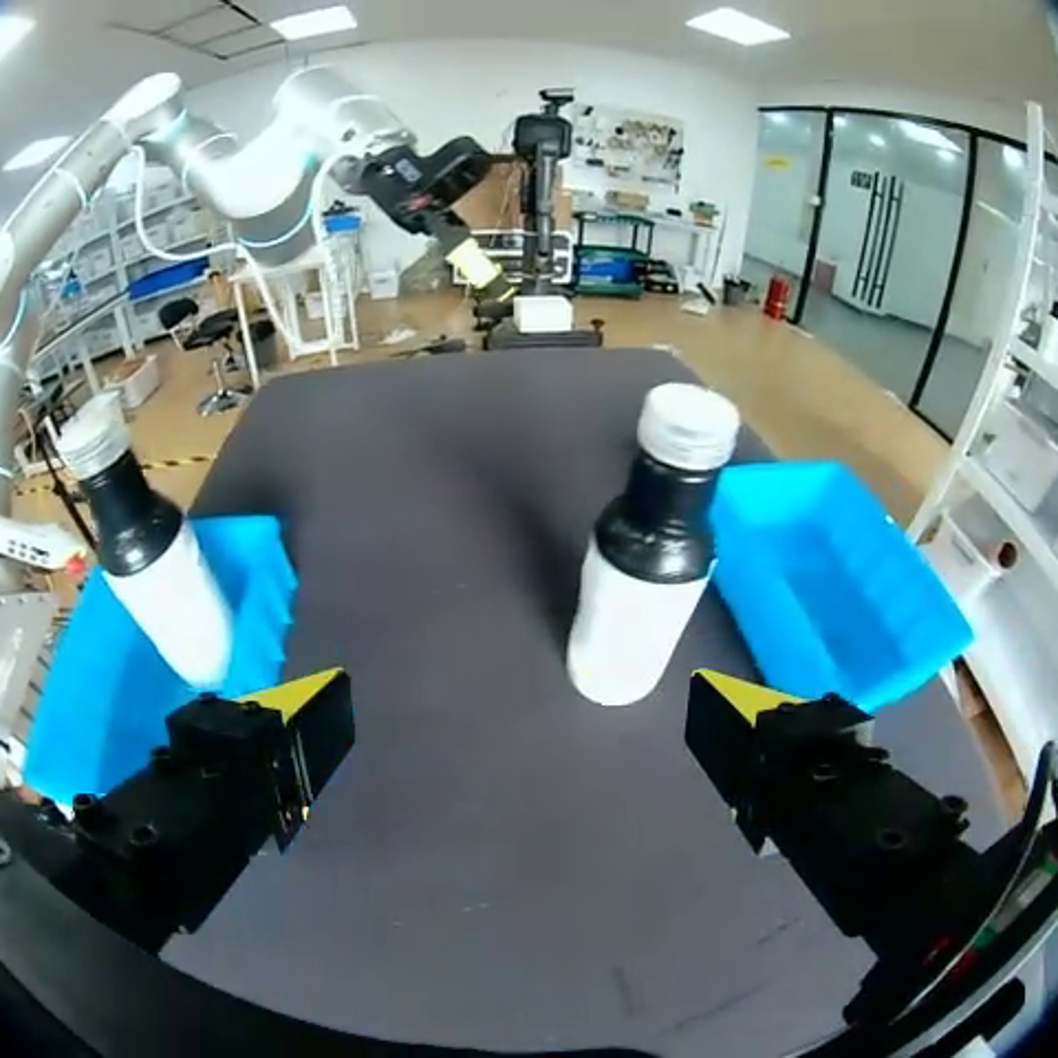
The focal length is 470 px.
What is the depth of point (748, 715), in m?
0.079
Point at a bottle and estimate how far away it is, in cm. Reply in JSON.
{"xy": [646, 567], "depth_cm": 20.5}
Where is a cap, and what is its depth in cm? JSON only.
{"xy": [686, 430], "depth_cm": 17.0}
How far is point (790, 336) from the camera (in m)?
3.393
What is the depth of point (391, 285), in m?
3.580
